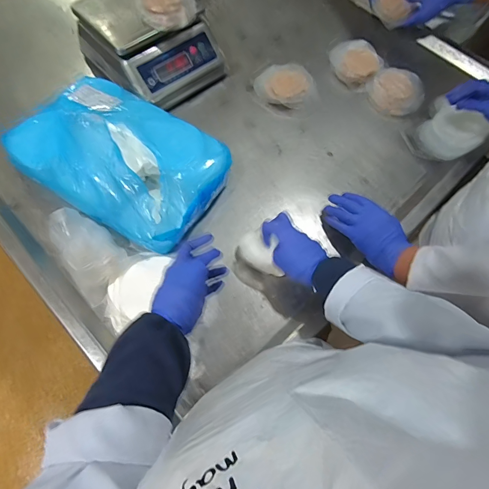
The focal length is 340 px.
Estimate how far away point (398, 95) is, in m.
0.805
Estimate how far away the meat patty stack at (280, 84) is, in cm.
80.4
